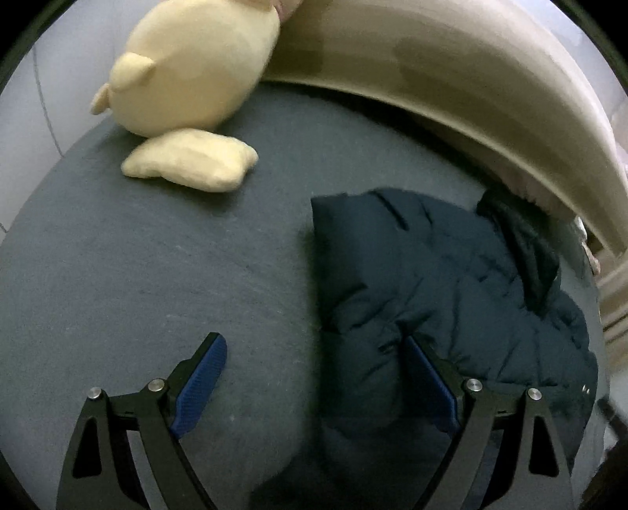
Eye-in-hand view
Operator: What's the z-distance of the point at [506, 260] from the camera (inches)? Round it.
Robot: 7 inches
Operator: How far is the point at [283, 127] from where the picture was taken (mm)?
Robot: 227 millimetres
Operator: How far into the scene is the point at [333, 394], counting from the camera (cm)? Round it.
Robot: 10 centimetres
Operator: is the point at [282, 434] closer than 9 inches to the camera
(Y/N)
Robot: Y
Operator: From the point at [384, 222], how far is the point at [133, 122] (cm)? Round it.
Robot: 21 centimetres
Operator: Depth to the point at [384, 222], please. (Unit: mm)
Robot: 137 millimetres
